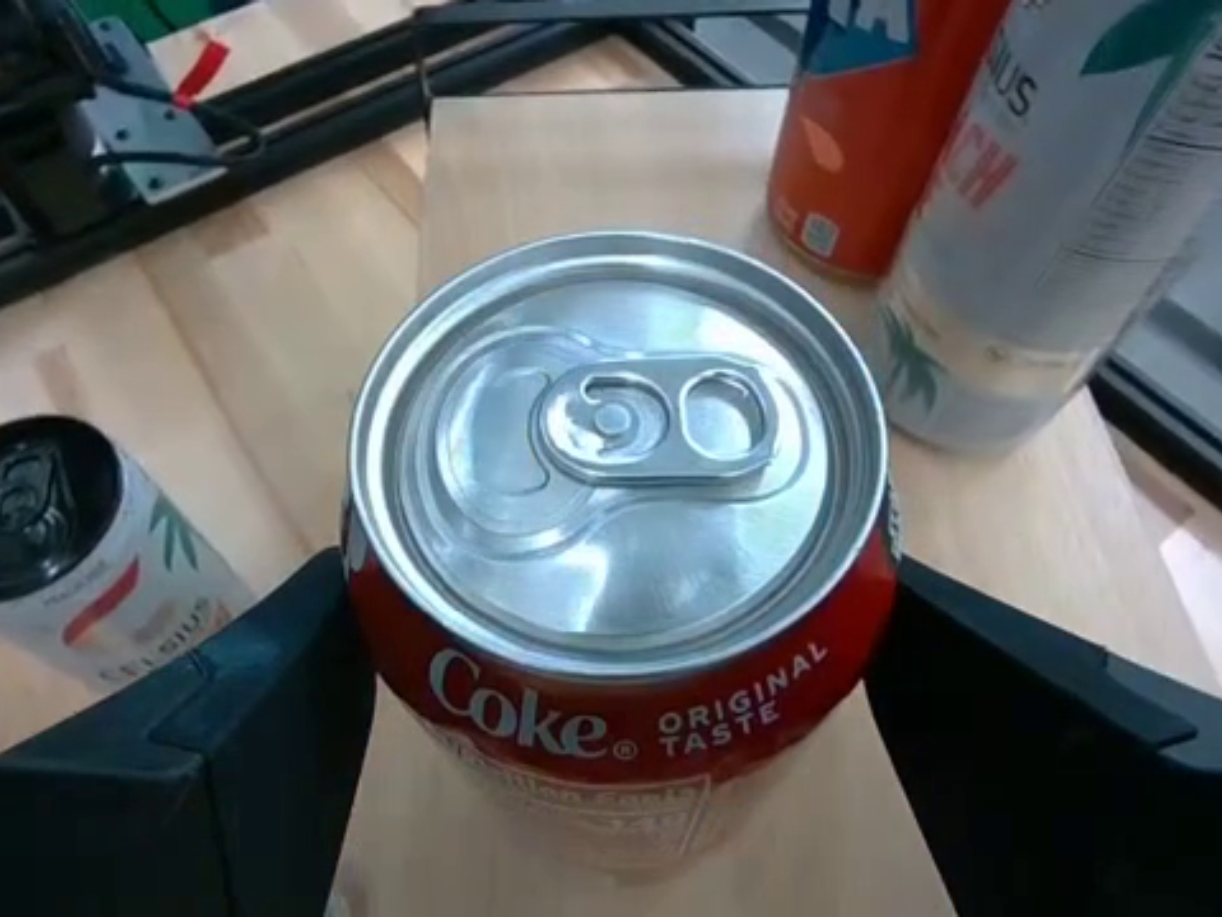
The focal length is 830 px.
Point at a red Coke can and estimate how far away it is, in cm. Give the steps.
Position in the image: (617, 546)
Opposite edges: (397, 327), (835, 704)
Size in pixels = sqrt((835 - 397)^2 + (704 - 327)^2) = 578 px
Real size ≈ 6.2 cm
Distance = focal length * real size / size in pixels = 830 * 6.2 / 578 = 8.9 cm
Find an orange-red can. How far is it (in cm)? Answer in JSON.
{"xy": [871, 128], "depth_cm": 20.8}
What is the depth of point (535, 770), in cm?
8.1
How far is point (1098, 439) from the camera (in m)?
0.226
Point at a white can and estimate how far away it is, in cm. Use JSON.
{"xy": [1075, 205], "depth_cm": 15.1}
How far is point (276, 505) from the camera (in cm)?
38.6
